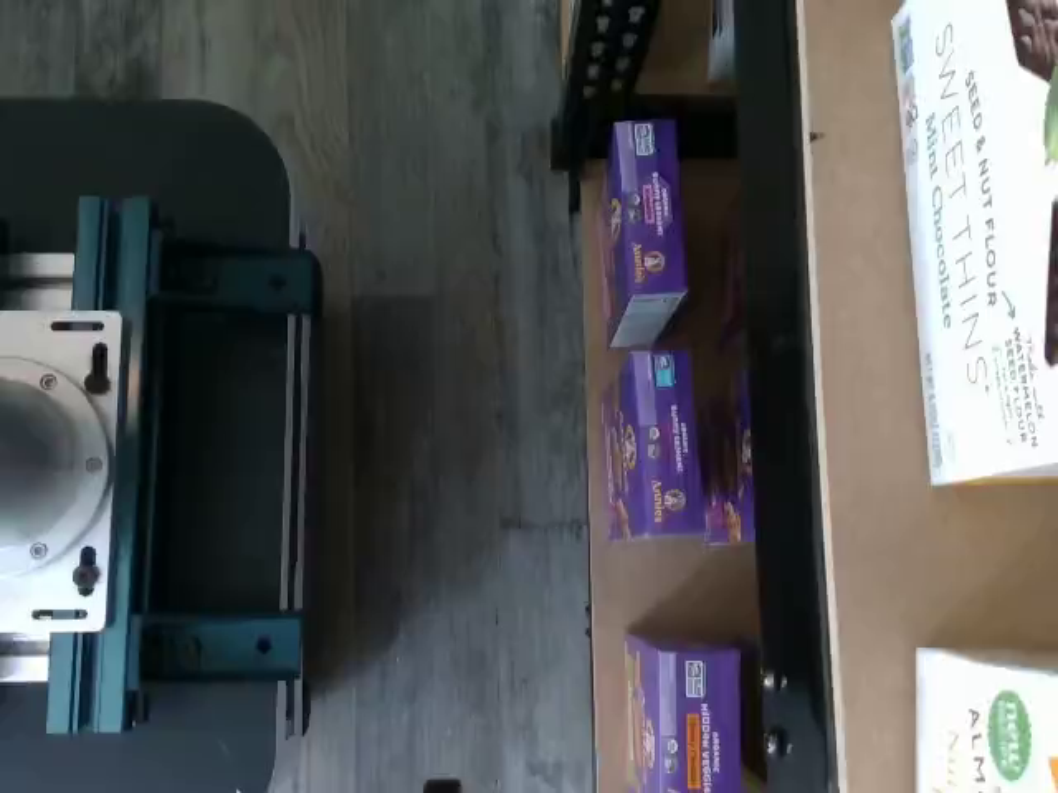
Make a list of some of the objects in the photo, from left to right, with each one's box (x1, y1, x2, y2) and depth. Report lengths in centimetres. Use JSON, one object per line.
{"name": "purple snack box", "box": [602, 121, 688, 347], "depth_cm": 75.3}
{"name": "purple snack box", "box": [602, 350, 704, 539], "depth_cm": 73.0}
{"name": "purple snack box", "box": [625, 636, 742, 793], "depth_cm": 70.3}
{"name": "purple snack box", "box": [704, 372, 755, 544], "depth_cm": 83.2}
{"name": "white sweet thins box", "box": [893, 0, 1058, 484], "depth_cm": 25.2}
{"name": "white almond box", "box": [916, 649, 1058, 793], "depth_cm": 23.1}

